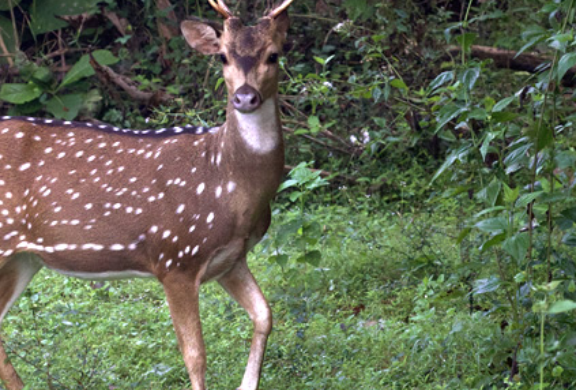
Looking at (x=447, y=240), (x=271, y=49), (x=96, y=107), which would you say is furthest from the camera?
(x=96, y=107)

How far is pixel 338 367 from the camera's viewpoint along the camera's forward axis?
9.51 m

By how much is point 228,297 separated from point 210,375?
2.25m

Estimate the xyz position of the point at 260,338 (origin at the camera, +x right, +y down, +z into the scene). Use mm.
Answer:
(-119, 627, 9197)

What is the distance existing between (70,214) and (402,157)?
6617mm

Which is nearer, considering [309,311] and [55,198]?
[55,198]

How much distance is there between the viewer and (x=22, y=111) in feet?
56.5

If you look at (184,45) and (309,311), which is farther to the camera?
(184,45)

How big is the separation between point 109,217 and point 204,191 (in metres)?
0.48

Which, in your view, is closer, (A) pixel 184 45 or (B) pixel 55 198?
(B) pixel 55 198

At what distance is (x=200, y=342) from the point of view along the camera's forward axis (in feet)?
28.8

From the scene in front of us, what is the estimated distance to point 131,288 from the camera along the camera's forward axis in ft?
41.6

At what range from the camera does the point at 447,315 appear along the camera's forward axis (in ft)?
33.7

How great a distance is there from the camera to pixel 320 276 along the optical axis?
39.1 ft

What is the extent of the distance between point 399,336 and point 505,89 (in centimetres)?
542

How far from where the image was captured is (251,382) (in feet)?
29.6

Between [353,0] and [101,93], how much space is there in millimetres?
3200

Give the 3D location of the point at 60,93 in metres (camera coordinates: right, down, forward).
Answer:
(-1.89, -0.84, 17.47)

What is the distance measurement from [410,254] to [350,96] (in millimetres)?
1447

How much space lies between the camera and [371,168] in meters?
15.3

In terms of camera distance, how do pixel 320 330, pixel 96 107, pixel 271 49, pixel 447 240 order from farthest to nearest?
pixel 96 107 → pixel 447 240 → pixel 320 330 → pixel 271 49

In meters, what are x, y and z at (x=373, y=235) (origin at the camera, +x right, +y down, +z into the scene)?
(0.53, 0.25, 13.12)

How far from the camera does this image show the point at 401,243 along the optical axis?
1262 centimetres
